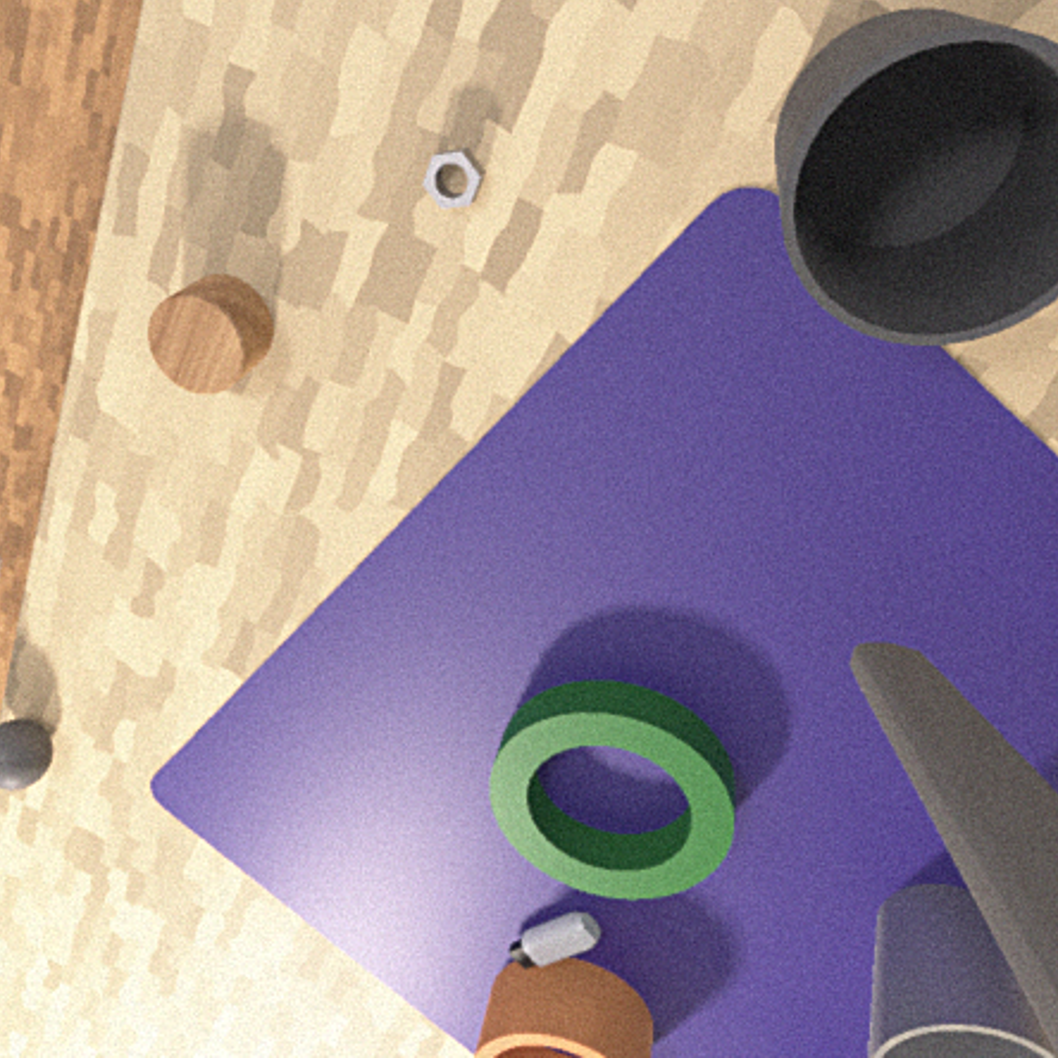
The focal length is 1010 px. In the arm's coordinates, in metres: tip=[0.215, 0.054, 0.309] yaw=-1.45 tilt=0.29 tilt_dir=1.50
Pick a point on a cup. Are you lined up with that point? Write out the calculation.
Cup: pixel (947, 982)
Spot straight below the gripper: (656, 159)
Offset right in the image ≈ 0.153 m
Offset up in the image ≈ -0.306 m
Image right, in the arm's axes = (cos(yaw), sin(yaw)) = (cos(-1.45), sin(-1.45)) = (0.121, -0.993)
Image up, in the arm's axes = (-sin(yaw), cos(yaw)) = (0.993, 0.121)
Move = offset right * image right + offset up * image up = 0.153 * (0.121, -0.993) + (-0.306) * (0.993, 0.121) = (-0.285, -0.189) m
Target = tip + move = (0.215, 0.054) + (-0.285, -0.189) = (-0.070, -0.135) m
Length of the move = sqrt((-0.285)^2 + (-0.189)^2) = 0.342 m
Lined up (within 0.02 m)? 0.342 >= 0.02, so no
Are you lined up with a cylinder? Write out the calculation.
Cylinder: pixel (210, 334)
Spot straight below the gripper: (656, 159)
Offset right in the image ≈ -0.166 m
Offset up in the image ≈ -0.072 m
Image right, in the arm's axes = (cos(yaw), sin(yaw)) = (cos(-1.45), sin(-1.45)) = (0.121, -0.993)
Image up, in the arm's axes = (-sin(yaw), cos(yaw)) = (0.993, 0.121)
Move = offset right * image right + offset up * image up = -0.166 * (0.121, -0.993) + (-0.072) * (0.993, 0.121) = (-0.092, 0.156) m
Target = tip + move = (0.215, 0.054) + (-0.092, 0.156) = (0.123, 0.210) m
Length of the move = sqrt((-0.092)^2 + 0.156^2) = 0.181 m
Lined up (within 0.02 m)? 0.181 >= 0.02, so no
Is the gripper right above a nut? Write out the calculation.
Nut: pixel (437, 182)
Spot straight below the gripper: (656, 159)
Offset right in the image ≈ -0.079 m
Offset up in the image ≈ -0.012 m
Image right, in the arm's axes = (cos(yaw), sin(yaw)) = (cos(-1.45), sin(-1.45)) = (0.121, -0.993)
Image up, in the arm's axes = (-sin(yaw), cos(yaw)) = (0.993, 0.121)
Move = offset right * image right + offset up * image up = -0.079 * (0.121, -0.993) + (-0.012) * (0.993, 0.121) = (-0.021, 0.077) m
Target = tip + move = (0.215, 0.054) + (-0.021, 0.077) = (0.194, 0.131) m
Length of the move = sqrt((-0.021)^2 + 0.077^2) = 0.080 m
Lined up (within 0.02 m)? 0.080 >= 0.02, so no
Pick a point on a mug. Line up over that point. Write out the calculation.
Mug: pixel (956, 170)
Spot straight below the gripper: (656, 159)
Offset right in the image ≈ 0.096 m
Offset up in the image ≈ 0.001 m
Image right, in the arm's axes = (cos(yaw), sin(yaw)) = (cos(-1.45), sin(-1.45)) = (0.121, -0.993)
Image up, in the arm's axes = (-sin(yaw), cos(yaw)) = (0.993, 0.121)
Move = offset right * image right + offset up * image up = 0.096 * (0.121, -0.993) + 0.001 * (0.993, 0.121) = (0.013, -0.095) m
Target = tip + move = (0.215, 0.054) + (0.013, -0.095) = (0.228, -0.041) m
Length of the move = sqrt(0.013^2 + (-0.095)^2) = 0.096 m
Already lined up (within 0.02 m)? 0.096 >= 0.02, so no
